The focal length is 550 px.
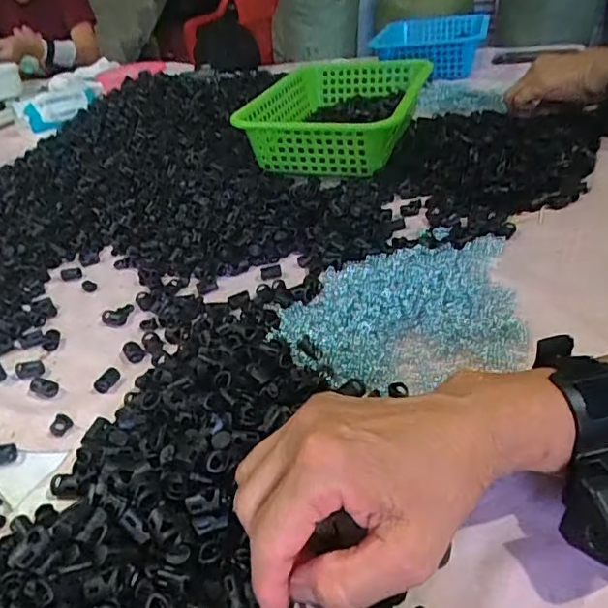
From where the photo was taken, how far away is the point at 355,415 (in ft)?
0.822

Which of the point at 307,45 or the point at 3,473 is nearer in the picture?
the point at 3,473

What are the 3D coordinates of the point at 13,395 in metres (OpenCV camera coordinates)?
(-0.221, 0.070, 0.420)

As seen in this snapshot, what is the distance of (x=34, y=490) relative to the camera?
0.343 meters

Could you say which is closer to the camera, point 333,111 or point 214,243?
point 214,243

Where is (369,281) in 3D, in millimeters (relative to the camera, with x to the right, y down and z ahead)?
(55, -19, 461)

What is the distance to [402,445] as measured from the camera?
237mm

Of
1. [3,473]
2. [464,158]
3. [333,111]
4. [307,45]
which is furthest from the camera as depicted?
[307,45]

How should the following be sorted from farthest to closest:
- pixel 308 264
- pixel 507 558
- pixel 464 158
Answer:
pixel 464 158, pixel 308 264, pixel 507 558

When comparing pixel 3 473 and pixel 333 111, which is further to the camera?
pixel 333 111

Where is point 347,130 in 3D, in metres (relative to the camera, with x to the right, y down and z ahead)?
(0.049, -0.196, 0.621)

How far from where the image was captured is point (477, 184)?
1.928 ft

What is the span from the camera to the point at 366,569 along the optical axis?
0.225 meters

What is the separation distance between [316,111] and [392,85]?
0.122 metres

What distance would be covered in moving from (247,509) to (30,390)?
0.808 feet

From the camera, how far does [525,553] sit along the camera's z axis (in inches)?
10.78

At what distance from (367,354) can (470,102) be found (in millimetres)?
624

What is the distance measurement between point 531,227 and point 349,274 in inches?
7.63

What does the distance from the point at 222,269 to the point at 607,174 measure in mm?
417

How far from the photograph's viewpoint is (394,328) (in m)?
0.418

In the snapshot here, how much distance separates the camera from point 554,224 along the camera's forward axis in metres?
0.538

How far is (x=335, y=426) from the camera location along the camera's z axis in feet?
0.785

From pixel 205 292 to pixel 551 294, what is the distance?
11.73 inches
